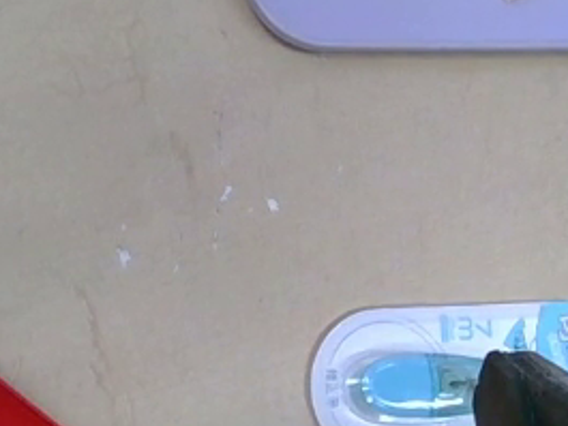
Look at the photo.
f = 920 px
Taking depth into account, the surface at x=232, y=247 and the surface at x=376, y=373 are 0.08 metres apart.
The estimated depth of the surface at x=43, y=360 from the camera is 0.36 metres.
Measured point to point, the surface at x=48, y=322 and the surface at x=54, y=165 are 0.07 metres apart.
